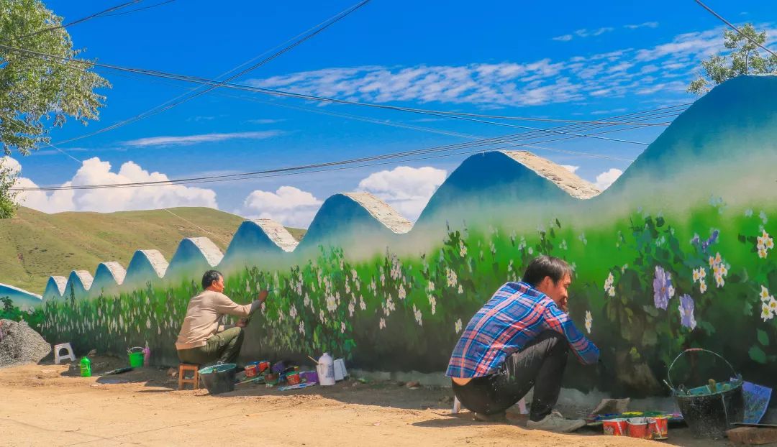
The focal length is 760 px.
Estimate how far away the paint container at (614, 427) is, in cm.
509.0
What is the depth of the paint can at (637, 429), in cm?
498.4
